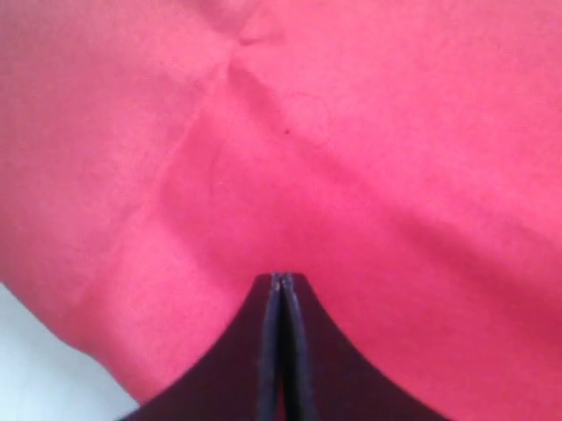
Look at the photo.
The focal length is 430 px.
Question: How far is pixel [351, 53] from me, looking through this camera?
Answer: 132 mm

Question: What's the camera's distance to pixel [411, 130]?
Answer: 128 mm

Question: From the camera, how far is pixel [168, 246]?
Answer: 134 mm

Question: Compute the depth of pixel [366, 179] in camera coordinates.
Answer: 127 mm

